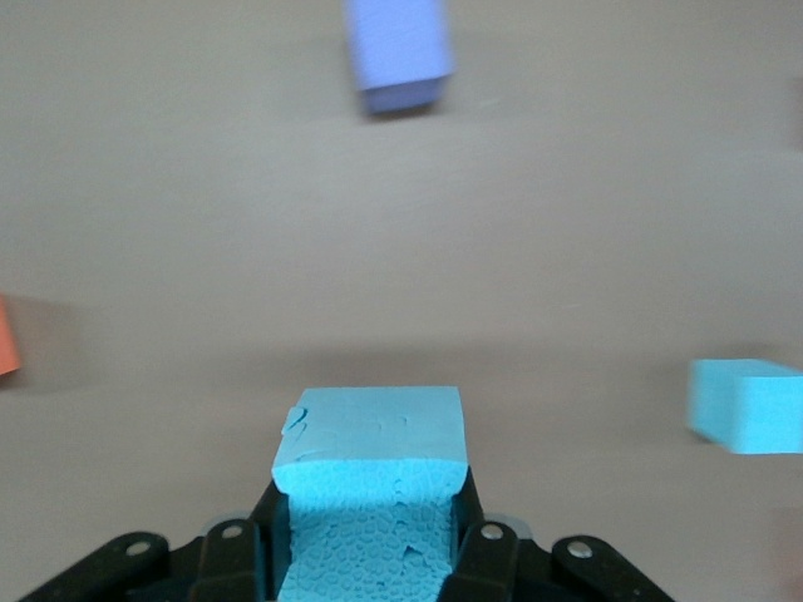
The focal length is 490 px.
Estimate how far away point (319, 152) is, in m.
0.376
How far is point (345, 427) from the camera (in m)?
0.156
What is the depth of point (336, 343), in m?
0.396
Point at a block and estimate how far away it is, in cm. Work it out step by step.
Pixel: (745, 401)
Endpoints: (745, 359), (745, 453)
Size in pixels = 453 − 359 = 94 px
Actual size ≈ 7.9 cm
Depth = focal length × actual size / size in pixels = 490 × 7.9 / 94 = 41.2 cm
